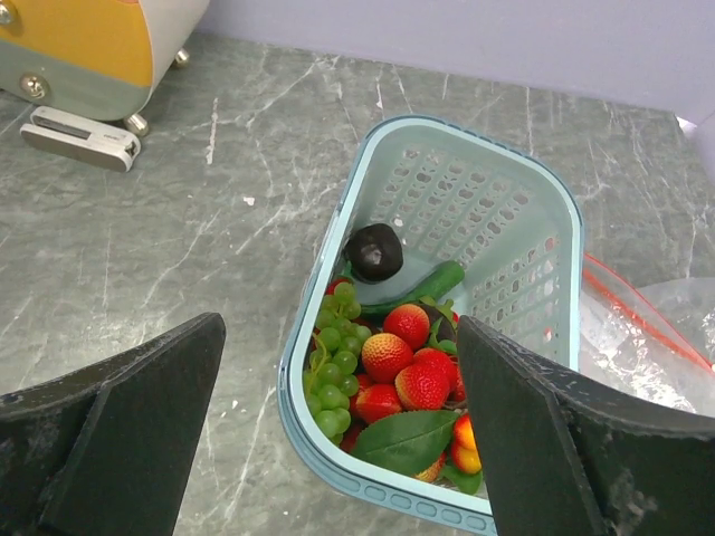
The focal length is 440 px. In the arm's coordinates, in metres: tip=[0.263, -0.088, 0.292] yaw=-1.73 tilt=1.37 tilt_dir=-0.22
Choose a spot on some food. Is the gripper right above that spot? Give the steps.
Food: at (373, 250)
Spot straight below the gripper: (304, 394)
Gap right in the image ≈ 0.075 m
Gap up in the image ≈ 0.169 m
Image right, in the arm's axes = (cos(yaw), sin(yaw)) = (cos(-1.73), sin(-1.73)) = (-0.159, -0.987)
Image up, in the arm's axes = (-sin(yaw), cos(yaw)) = (0.987, -0.159)
Move = gap right × image right + gap up × image up = 0.075 × (-0.159, -0.987) + 0.169 × (0.987, -0.159) = (0.155, -0.101) m
New position = tip + move = (0.263, -0.088) + (0.155, -0.101) = (0.418, -0.189) m
Distance to move = √(0.155² + (-0.101)²) = 0.185 m
Lined up (within 0.02 m)? 0.185 ≥ 0.02, so no
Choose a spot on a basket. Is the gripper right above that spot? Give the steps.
Basket: at (463, 198)
Spot straight below the gripper: (304, 394)
Gap right in the image ≈ 0.148 m
Gap up in the image ≈ 0.207 m
Image right, in the arm's axes = (cos(yaw), sin(yaw)) = (cos(-1.73), sin(-1.73)) = (-0.159, -0.987)
Image up, in the arm's axes = (-sin(yaw), cos(yaw)) = (0.987, -0.159)
Move = gap right × image right + gap up × image up = 0.148 × (-0.159, -0.987) + 0.207 × (0.987, -0.159) = (0.181, -0.179) m
New position = tip + move = (0.263, -0.088) + (0.181, -0.179) = (0.444, -0.267) m
Distance to move = √(0.181² + (-0.179)²) = 0.255 m
Lined up (within 0.02 m)? 0.255 ≥ 0.02, so no
